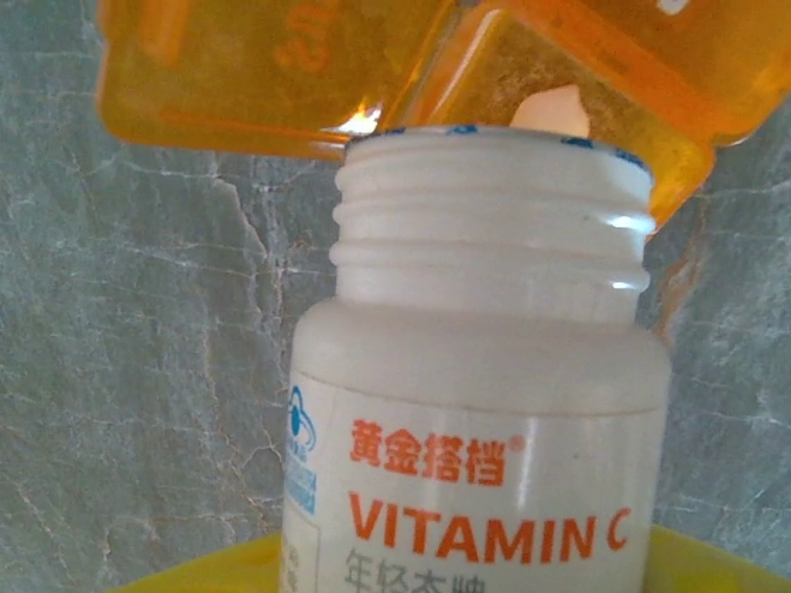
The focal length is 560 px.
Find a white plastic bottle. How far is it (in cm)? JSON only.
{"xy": [478, 381], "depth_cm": 5.4}
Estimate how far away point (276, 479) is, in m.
0.17
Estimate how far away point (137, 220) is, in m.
0.13
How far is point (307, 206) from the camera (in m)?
0.12
